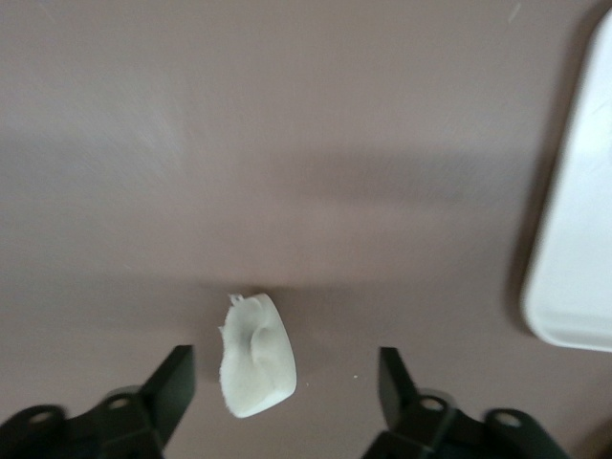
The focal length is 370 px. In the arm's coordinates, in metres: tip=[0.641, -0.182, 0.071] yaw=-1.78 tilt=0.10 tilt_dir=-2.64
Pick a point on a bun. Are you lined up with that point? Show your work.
Bun: pixel (255, 356)
Going straight down, the gripper lands at: (284, 308)
Offset right in the image ≈ -0.017 m
Offset up in the image ≈ -0.017 m
Image right, in the arm's axes = (cos(yaw), sin(yaw)) = (cos(-1.78), sin(-1.78)) = (-0.208, -0.978)
Image up, in the arm's axes = (-sin(yaw), cos(yaw)) = (0.978, -0.208)
Move = offset right · image right + offset up · image up = -0.017 · (-0.208, -0.978) + (-0.017) · (0.978, -0.208) = (-0.013, 0.020) m
Target = tip + move = (0.641, -0.182) + (-0.013, 0.020) = (0.628, -0.162) m
Length of the move = √((-0.013)² + 0.020²) = 0.024 m
Lined up (within 0.02 m)? 0.024 ≥ 0.02, so no
